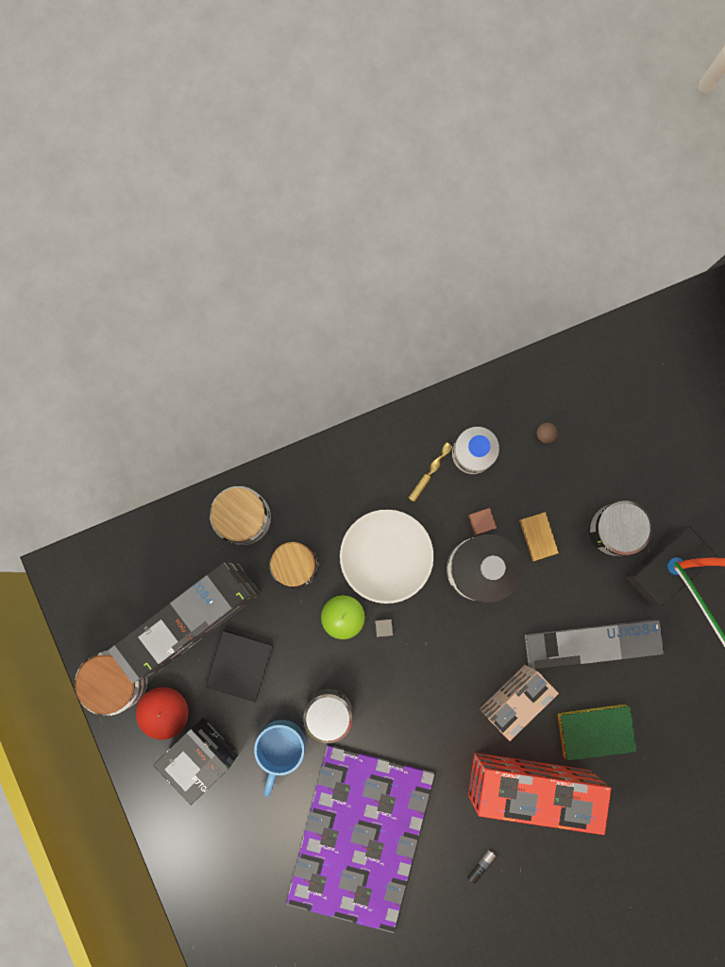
Question: What depth does the camera see the block at (538, 536) at, in metres?
Answer: 2.5 metres

Question: Determine whether the jar at (107, 686) or the surface at (237, 328) is closer to the camera.
Answer: the jar at (107, 686)

Question: the depth at the box at (184, 621), in metres?
Answer: 2.2 metres

Question: Camera distance of the cube at (482, 521), in metres?
Answer: 2.5 metres

Question: What's the z-distance of the surface at (218, 302) from the camera, in metres?
Answer: 3.2 metres

Question: Work out how far the surface at (598, 730) is from the camera's viewpoint. Use metres.
Answer: 2.4 metres

